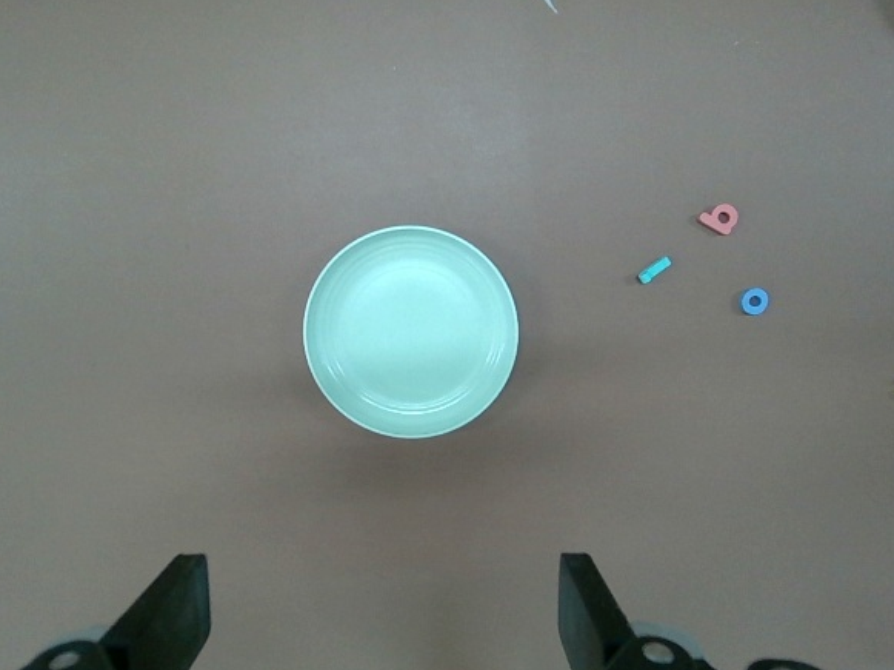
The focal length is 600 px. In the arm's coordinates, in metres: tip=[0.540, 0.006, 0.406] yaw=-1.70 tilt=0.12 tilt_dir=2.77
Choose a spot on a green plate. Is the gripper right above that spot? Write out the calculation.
Green plate: pixel (410, 327)
Spot straight below the gripper: (424, 320)
Gap right in the image: about -0.013 m
Gap up in the image: about -0.006 m
Image right, in the arm's axes = (cos(yaw), sin(yaw)) = (cos(-1.70), sin(-1.70)) = (-0.129, -0.992)
Image up, in the arm's axes = (-sin(yaw), cos(yaw)) = (0.992, -0.129)
Move = gap right * image right + gap up * image up = -0.013 * (-0.129, -0.992) + (-0.006) * (0.992, -0.129) = (-0.004, 0.014) m
Goal = tip + move = (0.540, 0.006) + (-0.004, 0.014) = (0.536, 0.020) m
Distance to move = sqrt((-0.004)^2 + 0.014^2) = 0.015 m
Lined up (within 0.02 m)? 0.015 < 0.02, so yes
